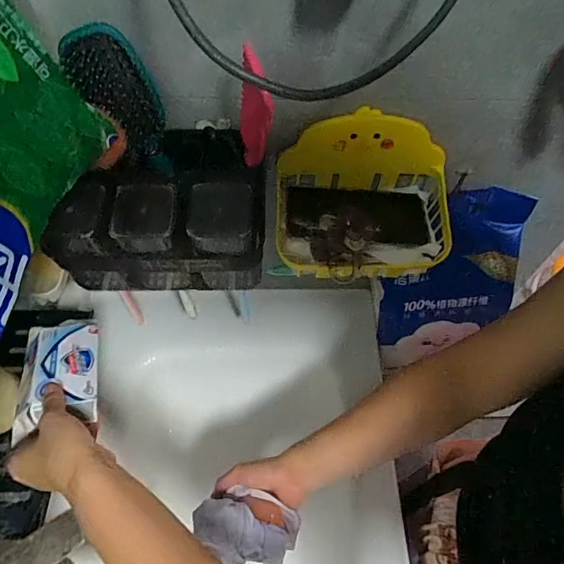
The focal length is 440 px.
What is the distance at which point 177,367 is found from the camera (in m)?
0.692

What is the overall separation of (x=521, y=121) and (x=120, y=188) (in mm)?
417

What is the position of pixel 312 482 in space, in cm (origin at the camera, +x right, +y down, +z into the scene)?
(3.4, 22.3, 49.2)

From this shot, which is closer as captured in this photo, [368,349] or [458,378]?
[458,378]

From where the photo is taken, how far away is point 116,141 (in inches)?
15.01

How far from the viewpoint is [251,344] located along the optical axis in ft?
2.294

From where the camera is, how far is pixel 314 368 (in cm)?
71.1

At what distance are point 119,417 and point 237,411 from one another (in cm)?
18.4

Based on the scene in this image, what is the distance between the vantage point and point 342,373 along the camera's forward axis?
0.712 metres

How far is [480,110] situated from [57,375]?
510 mm

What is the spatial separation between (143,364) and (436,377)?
0.432 metres

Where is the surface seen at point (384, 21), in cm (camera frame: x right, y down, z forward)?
(9.0, -23.0, 38.9)

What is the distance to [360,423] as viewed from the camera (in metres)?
0.475

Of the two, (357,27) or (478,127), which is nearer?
(357,27)

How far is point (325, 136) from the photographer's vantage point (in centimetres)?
46.0

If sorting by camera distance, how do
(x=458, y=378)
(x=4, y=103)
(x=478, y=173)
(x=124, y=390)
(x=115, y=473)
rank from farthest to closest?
(x=124, y=390)
(x=478, y=173)
(x=458, y=378)
(x=115, y=473)
(x=4, y=103)

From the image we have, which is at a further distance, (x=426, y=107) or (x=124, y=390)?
(x=124, y=390)

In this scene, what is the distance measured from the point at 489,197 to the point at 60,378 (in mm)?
525

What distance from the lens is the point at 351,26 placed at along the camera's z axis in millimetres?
396

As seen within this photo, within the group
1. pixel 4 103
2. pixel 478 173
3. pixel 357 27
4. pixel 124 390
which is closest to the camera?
pixel 4 103

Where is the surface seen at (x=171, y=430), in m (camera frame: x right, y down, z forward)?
(-0.177, 0.236, 0.705)

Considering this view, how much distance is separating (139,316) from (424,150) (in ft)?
1.453

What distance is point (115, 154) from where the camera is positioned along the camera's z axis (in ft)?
1.260
